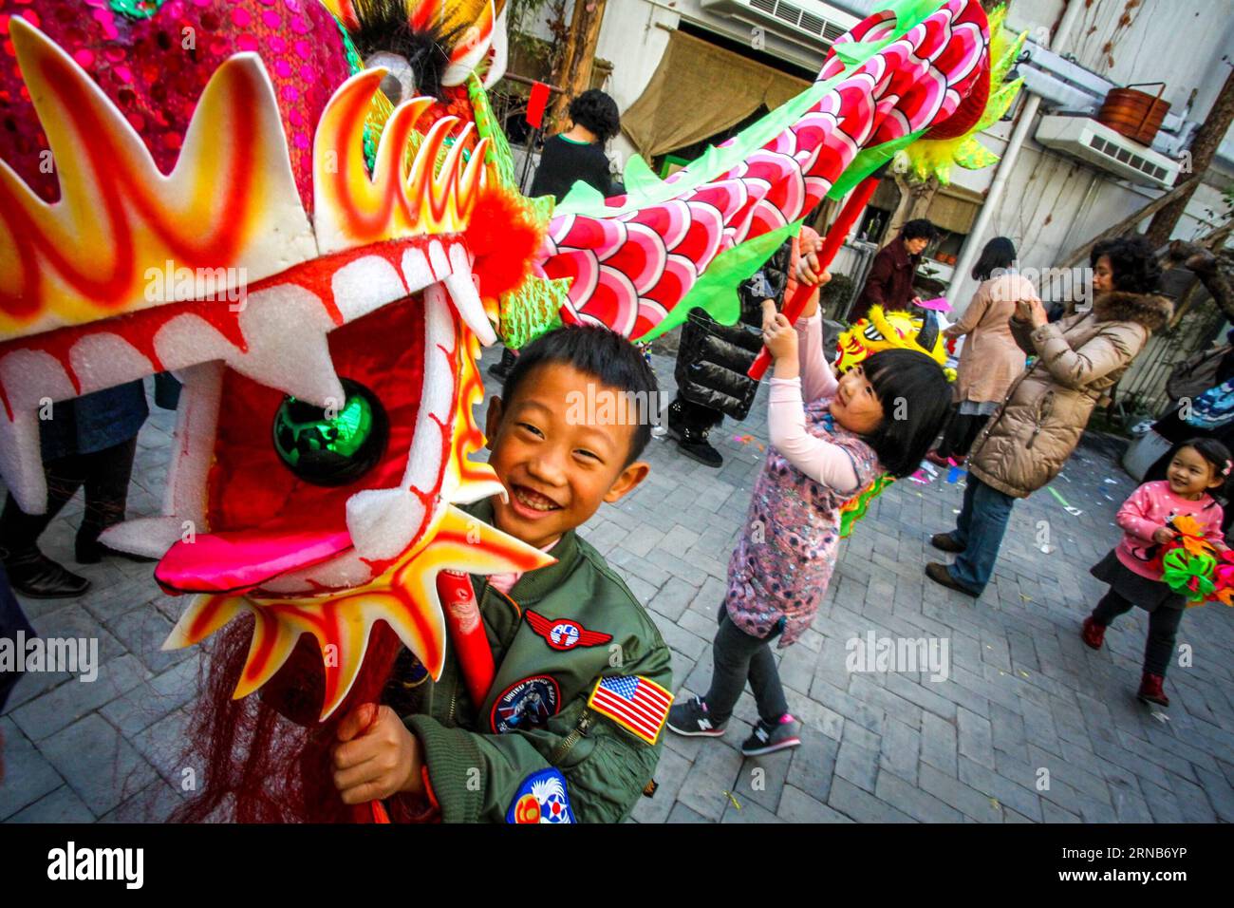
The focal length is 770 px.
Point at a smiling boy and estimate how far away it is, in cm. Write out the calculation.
Pixel: (537, 624)
Endpoints: (489, 821), (607, 331)
Span in the image = sqrt((607 - 489)^2 + (821 - 331)^2) = 504 px
Physical span ≈ 69.5 cm
Distance from the camera = focal length * physical span / span in the image = 770 * 69.5 / 504 = 106.2 cm
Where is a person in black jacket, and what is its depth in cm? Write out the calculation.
Pixel: (572, 167)
Endpoints: (494, 377), (603, 93)
Span in the image = sqrt((603 - 494)^2 + (377 - 93)^2) = 304 px
Physical span ≈ 123.3 cm
Distance from the camera = focal length * physical span / span in the image = 770 * 123.3 / 304 = 312.3 cm
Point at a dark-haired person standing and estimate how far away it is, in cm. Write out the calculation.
Pixel: (1052, 402)
Endpoints: (943, 584), (1148, 241)
Span in the image = sqrt((1148 - 943)^2 + (584 - 241)^2) = 400 px
Physical span ≈ 141.6 cm
Distance from the camera = focal length * physical span / span in the image = 770 * 141.6 / 400 = 272.6 cm
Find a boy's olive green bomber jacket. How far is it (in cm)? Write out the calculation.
Pixel: (571, 672)
Endpoints: (482, 821), (606, 563)
Span in the image = sqrt((606 - 482)^2 + (821 - 563)^2) = 286 px
Physical span ≈ 40.0 cm
Distance from the camera = focal length * physical span / span in the image = 770 * 40.0 / 286 = 107.7 cm
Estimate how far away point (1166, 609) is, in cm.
259.0
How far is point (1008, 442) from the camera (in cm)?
278.9
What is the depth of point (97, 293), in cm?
66.0
